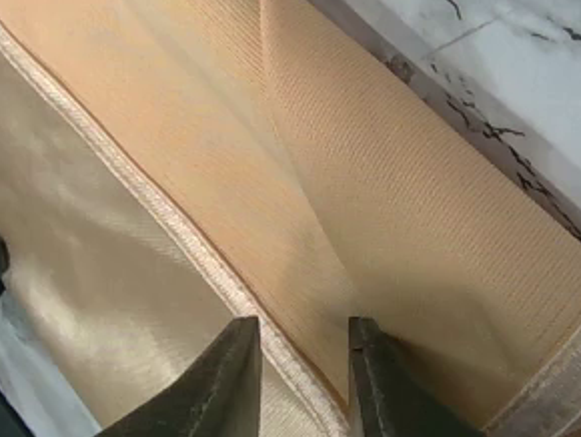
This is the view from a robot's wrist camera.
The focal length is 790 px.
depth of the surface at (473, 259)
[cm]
11.6
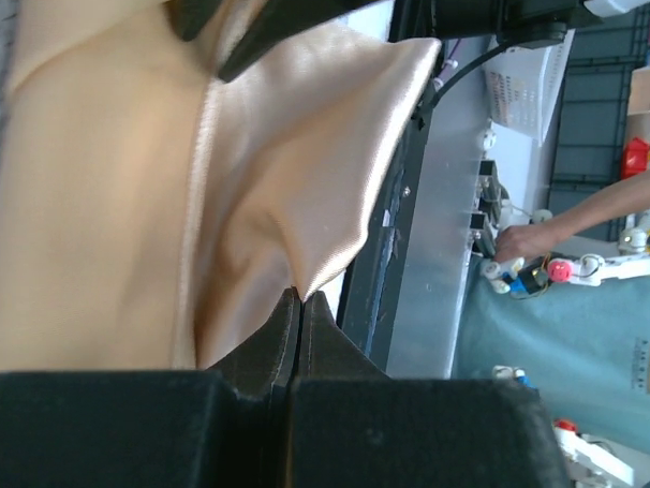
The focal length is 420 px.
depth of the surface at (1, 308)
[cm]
11.1
